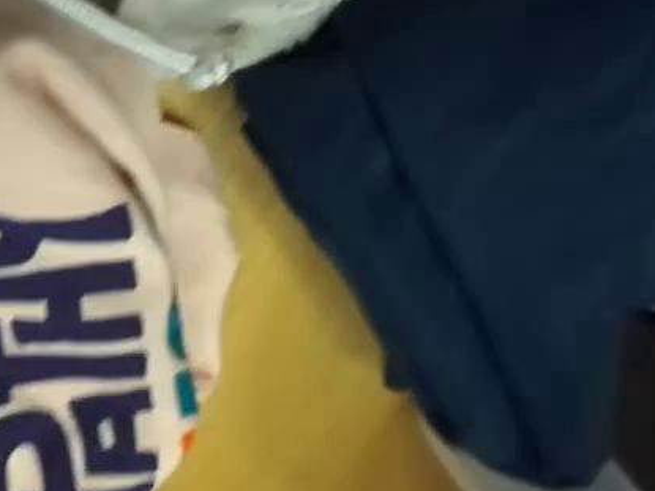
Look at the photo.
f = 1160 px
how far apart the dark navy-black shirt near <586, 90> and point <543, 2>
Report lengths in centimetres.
2.5 cm.
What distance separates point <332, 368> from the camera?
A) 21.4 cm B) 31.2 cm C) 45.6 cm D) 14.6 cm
C) 45.6 cm
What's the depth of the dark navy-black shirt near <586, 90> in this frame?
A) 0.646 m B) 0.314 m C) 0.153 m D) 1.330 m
B) 0.314 m
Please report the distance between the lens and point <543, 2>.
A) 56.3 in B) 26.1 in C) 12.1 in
C) 12.1 in
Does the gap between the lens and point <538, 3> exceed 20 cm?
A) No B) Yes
B) Yes
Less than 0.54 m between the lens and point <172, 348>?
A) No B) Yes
B) Yes
